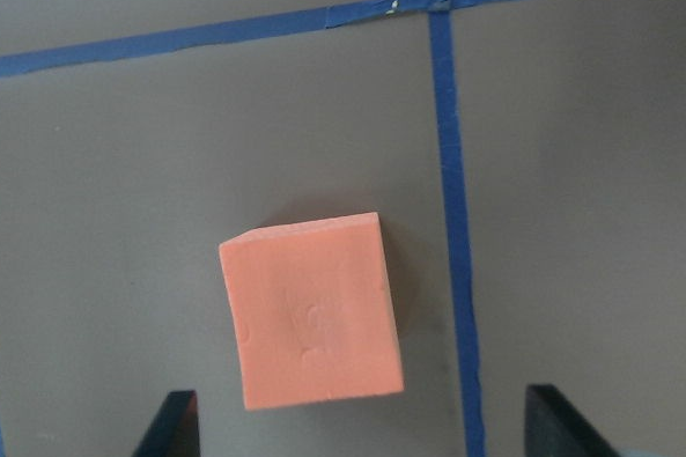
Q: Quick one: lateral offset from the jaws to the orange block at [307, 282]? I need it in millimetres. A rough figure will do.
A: left 16
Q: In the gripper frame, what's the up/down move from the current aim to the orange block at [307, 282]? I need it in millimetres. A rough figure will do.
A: up 27
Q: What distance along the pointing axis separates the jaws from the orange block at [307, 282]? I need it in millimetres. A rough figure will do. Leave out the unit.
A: 34
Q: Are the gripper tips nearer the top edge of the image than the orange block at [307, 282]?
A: no
